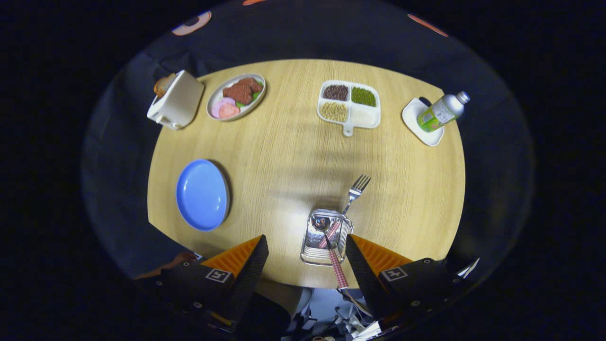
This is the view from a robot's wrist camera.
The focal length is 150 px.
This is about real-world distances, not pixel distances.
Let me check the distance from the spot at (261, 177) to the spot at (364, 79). 44.0 centimeters
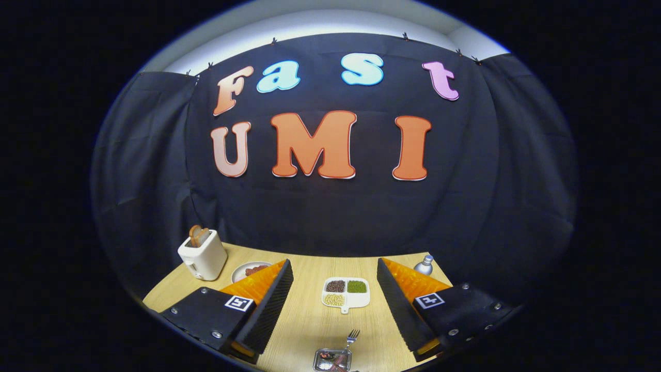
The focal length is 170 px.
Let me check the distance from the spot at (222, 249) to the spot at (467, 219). 117.4 centimeters
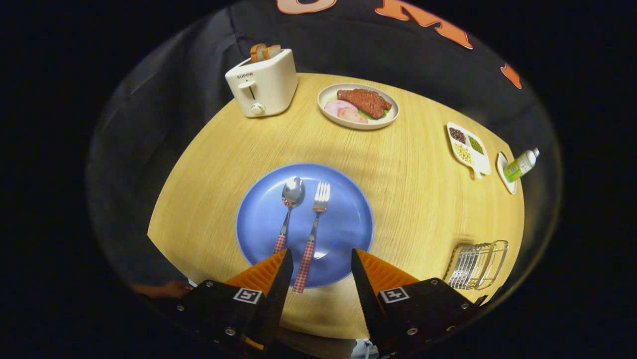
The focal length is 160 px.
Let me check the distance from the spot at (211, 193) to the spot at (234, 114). 28.3 centimeters
